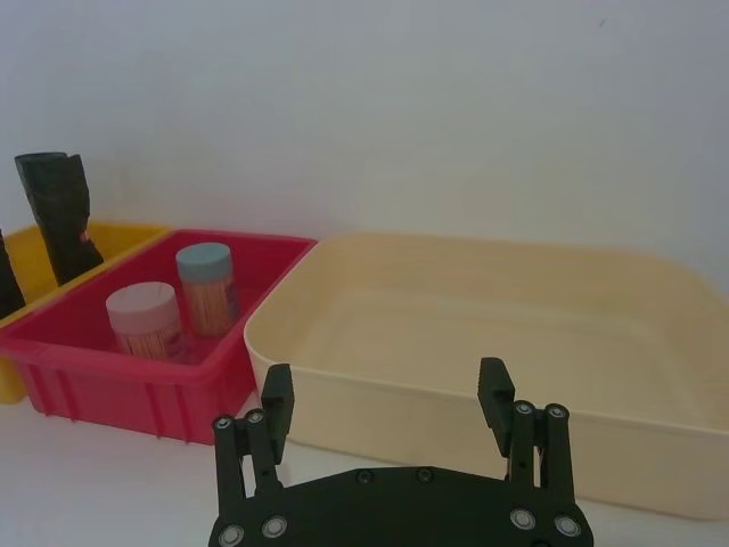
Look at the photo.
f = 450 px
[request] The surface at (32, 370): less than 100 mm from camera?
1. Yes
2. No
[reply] 2.
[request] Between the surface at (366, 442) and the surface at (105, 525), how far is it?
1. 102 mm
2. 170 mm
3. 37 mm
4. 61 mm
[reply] 2.
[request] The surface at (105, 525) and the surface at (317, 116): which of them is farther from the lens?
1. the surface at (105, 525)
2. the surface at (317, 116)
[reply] 2.
